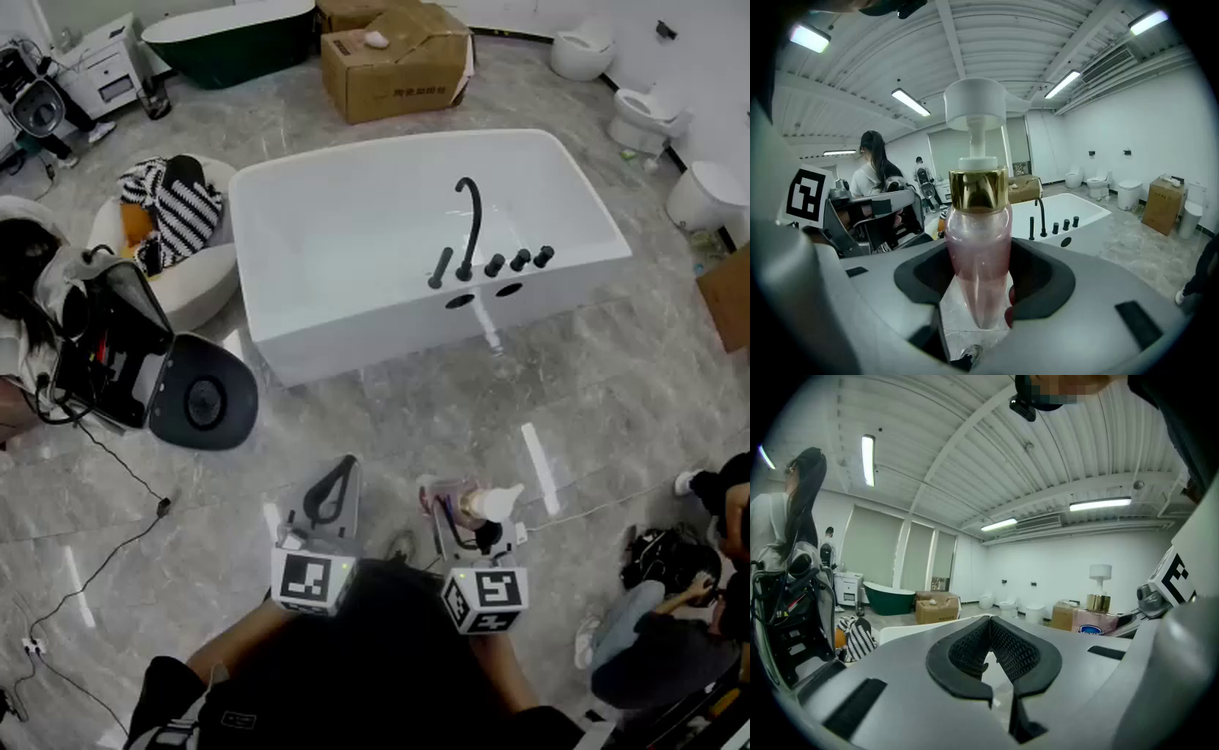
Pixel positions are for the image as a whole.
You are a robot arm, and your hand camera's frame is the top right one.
What is the depth value of the bathtub at x=1076, y=209? I need it in m.
Answer:
1.18 m.
What's the distance to pixel x=1060, y=105 from the camera position? I need it in m.
Answer:
2.88 m.
Along the viewing direction, how far away is pixel x=1047, y=187? I need it in m.
Answer:
3.49 m.
depth of pixel x=1033, y=146
I need it in m.
Answer:
3.50 m.
Length of the straight line joining pixel x=1060, y=105 and the bathtub at x=1076, y=209? I need it in m.
Answer:
3.79 m.
